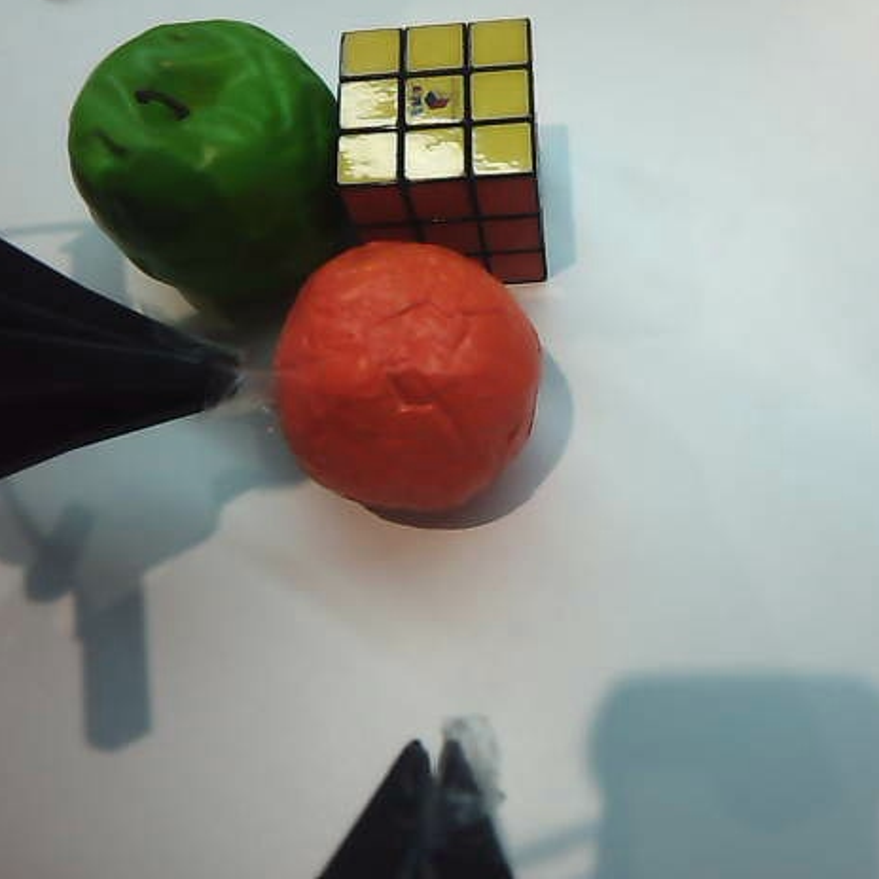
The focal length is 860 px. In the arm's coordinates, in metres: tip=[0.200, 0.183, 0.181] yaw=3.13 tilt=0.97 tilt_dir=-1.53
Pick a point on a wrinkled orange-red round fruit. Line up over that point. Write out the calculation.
Wrinkled orange-red round fruit: pixel (408, 353)
Going straight down, the gripper lands at: (528, 789)
Gap right in the image: about -0.026 m
Gap up in the image: about 0.092 m
Image right, in the arm's axes = (cos(yaw), sin(yaw)) = (cos(3.13), sin(3.13)) = (-1.000, 0.012)
Image up, in the arm's axes = (-sin(yaw), cos(yaw)) = (-0.012, -1.000)
Move = gap right * image right + gap up * image up = -0.026 * (-1.000, 0.012) + 0.092 * (-0.012, -1.000) = (0.025, -0.092) m
Target = tip + move = (0.200, 0.183) + (0.025, -0.092) = (0.225, 0.091) m
Distance to move = sqrt(0.025^2 + (-0.092)^2) = 0.095 m
Lined up before the move (within 0.02 m)? 0.095 >= 0.02, so no
